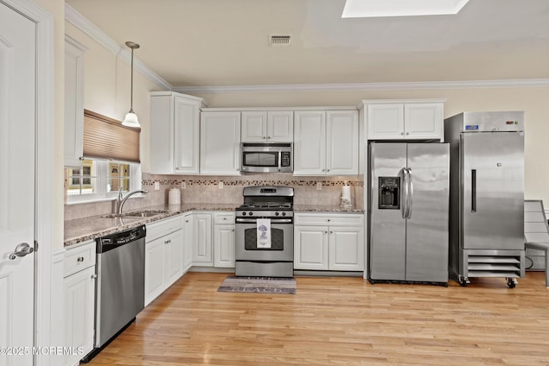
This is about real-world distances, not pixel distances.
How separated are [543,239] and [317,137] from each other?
10.7 ft

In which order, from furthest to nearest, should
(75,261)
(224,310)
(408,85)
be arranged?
(408,85), (224,310), (75,261)

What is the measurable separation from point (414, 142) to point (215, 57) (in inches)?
108

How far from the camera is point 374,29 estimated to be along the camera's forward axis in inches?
119

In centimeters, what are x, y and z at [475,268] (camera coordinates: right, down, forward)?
(240, 103, 384)

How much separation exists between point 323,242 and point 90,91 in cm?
314

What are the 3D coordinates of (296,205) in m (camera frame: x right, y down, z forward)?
(0.32, 0.32, 4.72)

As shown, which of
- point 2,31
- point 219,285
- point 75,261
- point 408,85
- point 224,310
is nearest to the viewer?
point 2,31

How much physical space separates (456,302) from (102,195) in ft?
12.7

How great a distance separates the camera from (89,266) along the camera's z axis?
7.05ft

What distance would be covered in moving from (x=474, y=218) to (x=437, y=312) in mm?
1366

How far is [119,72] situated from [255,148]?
188cm

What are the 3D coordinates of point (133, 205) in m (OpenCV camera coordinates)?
(-1.70, 0.28, 3.88)

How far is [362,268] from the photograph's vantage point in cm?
418

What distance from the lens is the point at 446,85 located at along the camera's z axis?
462cm

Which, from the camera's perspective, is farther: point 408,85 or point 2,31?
point 408,85

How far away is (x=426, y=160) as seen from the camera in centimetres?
392

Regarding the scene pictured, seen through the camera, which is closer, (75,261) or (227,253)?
(75,261)

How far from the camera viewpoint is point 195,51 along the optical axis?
3.54 meters

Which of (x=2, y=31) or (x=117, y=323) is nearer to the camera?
(x=2, y=31)

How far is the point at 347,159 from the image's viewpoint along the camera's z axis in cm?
443

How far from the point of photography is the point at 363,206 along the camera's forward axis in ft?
14.0

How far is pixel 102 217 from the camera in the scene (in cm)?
314
